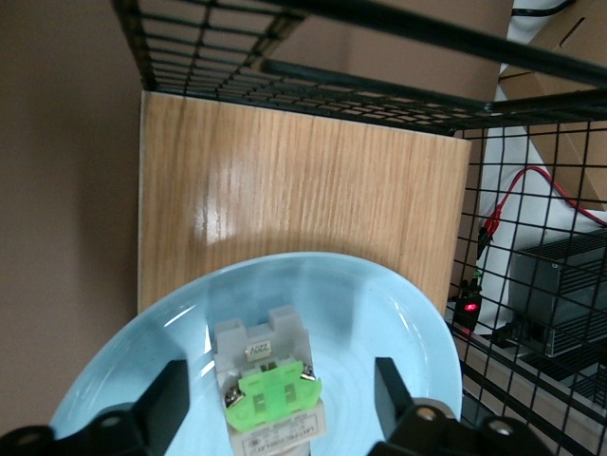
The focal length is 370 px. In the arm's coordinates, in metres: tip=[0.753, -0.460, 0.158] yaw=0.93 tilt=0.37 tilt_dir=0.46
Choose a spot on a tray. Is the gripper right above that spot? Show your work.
Tray: at (285, 190)
Where the gripper would land: (283, 371)
Offset right in the image ≈ 0.007 m
Offset up in the image ≈ 0.080 m
Image right, in the arm's axes = (cos(yaw), sin(yaw)) = (cos(0.93), sin(0.93)) = (0.598, 0.802)
Image up, in the arm's axes = (-sin(yaw), cos(yaw)) = (-0.802, 0.598)
Move = offset right × image right + offset up × image up = 0.007 × (0.598, 0.802) + 0.080 × (-0.802, 0.598) = (-0.060, 0.053) m
New position = tip + move = (0.753, -0.460) + (-0.060, 0.053) = (0.693, -0.407) m
Distance to move = √((-0.060)² + 0.053²) = 0.080 m
Lined up (within 0.02 m)? 0.080 ≥ 0.02, so no
